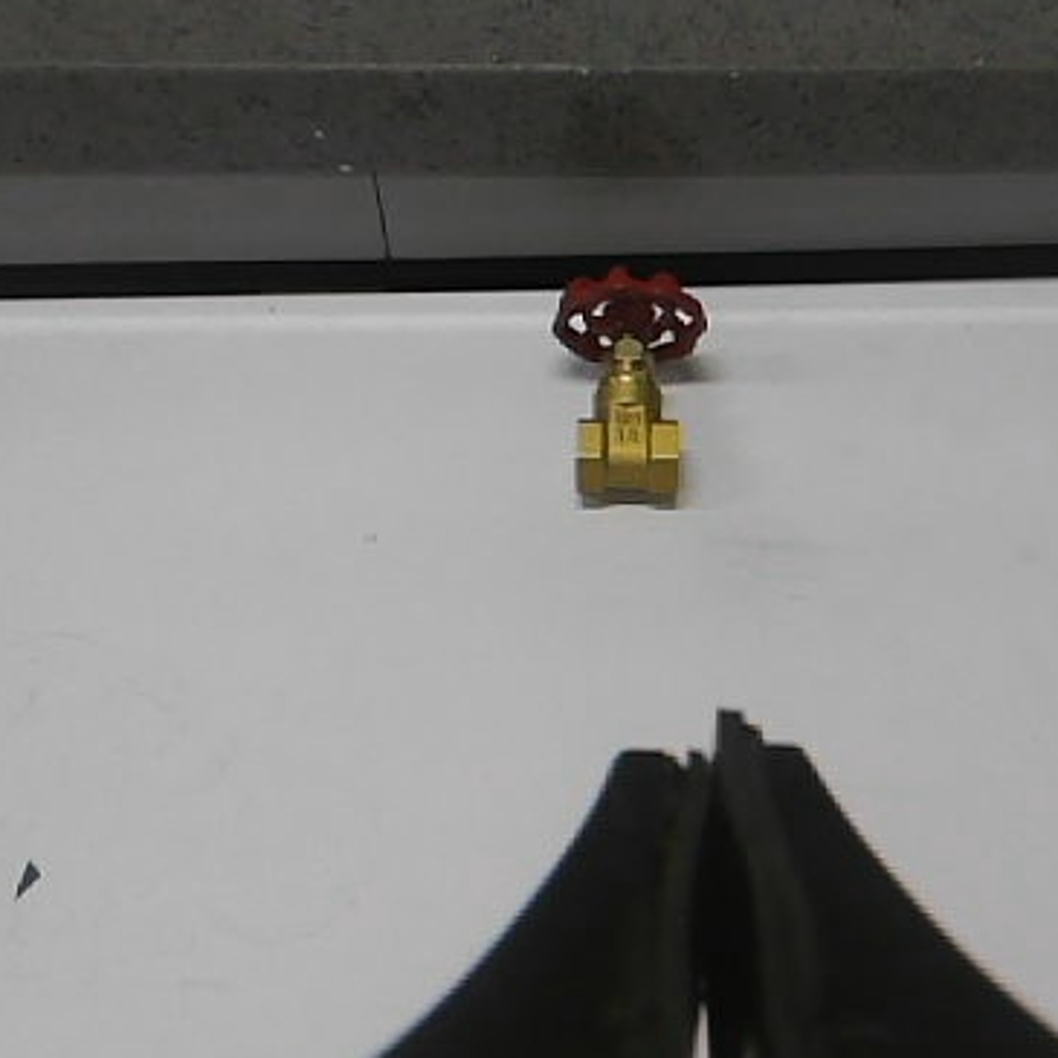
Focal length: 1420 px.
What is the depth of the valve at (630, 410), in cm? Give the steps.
Actual size ≈ 7.4 cm
Edge pixels: (630, 273), (630, 500)
Size in the image = 500 - 273 = 227 px
Distance from the camera = focal length * actual size / size in the image = 1420 * 7.4 / 227 = 46.3 cm
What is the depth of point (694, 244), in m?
0.518
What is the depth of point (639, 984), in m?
0.083
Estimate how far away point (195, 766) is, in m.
0.398
